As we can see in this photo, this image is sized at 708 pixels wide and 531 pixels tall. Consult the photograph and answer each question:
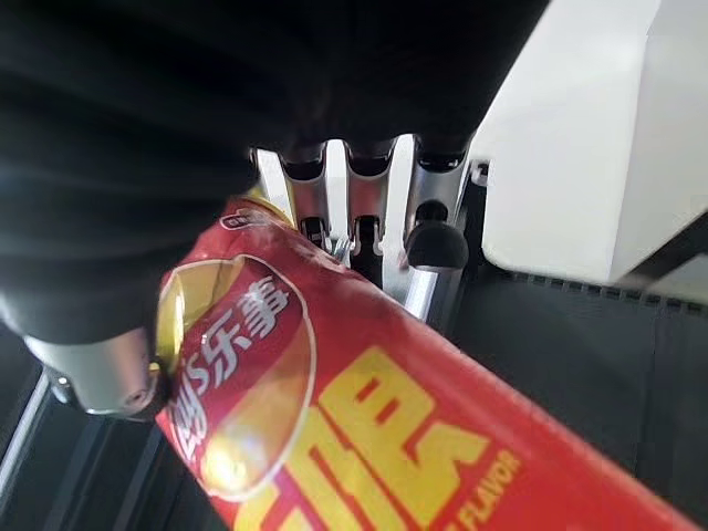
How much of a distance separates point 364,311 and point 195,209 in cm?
4.6

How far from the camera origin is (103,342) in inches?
2.89

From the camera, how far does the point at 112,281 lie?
2.54 inches

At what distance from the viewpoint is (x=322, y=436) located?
0.233 ft

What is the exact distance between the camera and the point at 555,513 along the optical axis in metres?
0.063

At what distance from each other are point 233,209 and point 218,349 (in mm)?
57

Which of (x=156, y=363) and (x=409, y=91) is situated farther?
(x=156, y=363)

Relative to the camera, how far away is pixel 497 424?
0.072 metres

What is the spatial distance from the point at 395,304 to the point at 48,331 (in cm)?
7.8

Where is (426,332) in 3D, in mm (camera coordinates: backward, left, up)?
(-86, -22, -12)

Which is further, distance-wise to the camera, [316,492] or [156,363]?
[156,363]

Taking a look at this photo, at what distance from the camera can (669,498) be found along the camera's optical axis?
411 mm

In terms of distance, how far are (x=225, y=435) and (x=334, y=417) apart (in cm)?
2.7

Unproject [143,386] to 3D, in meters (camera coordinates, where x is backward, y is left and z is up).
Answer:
(-0.086, 0.048, -0.026)

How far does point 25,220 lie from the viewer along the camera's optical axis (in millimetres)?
51

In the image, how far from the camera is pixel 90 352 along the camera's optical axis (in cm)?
7.4
